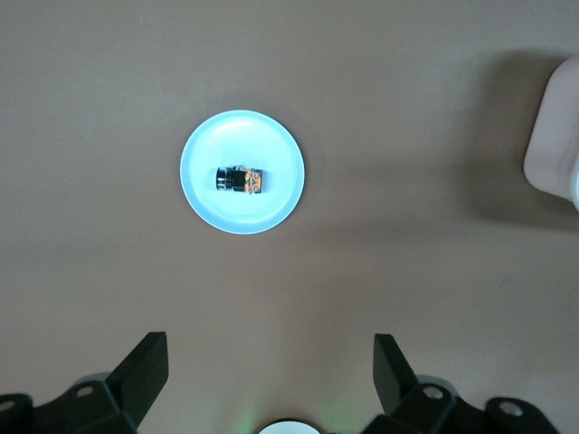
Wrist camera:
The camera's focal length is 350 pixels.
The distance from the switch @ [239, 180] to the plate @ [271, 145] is 7.4 cm.
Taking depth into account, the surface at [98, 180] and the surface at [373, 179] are 43.0 cm apart.
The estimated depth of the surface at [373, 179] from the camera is 54.7 cm.
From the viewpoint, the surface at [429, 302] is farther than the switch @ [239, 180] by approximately 9.0 cm.
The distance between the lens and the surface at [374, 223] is 56.6 cm.
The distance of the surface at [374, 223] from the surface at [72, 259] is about 50.0 cm.
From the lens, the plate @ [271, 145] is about 52.8 cm away.
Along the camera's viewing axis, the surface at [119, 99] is 51.4 cm out.
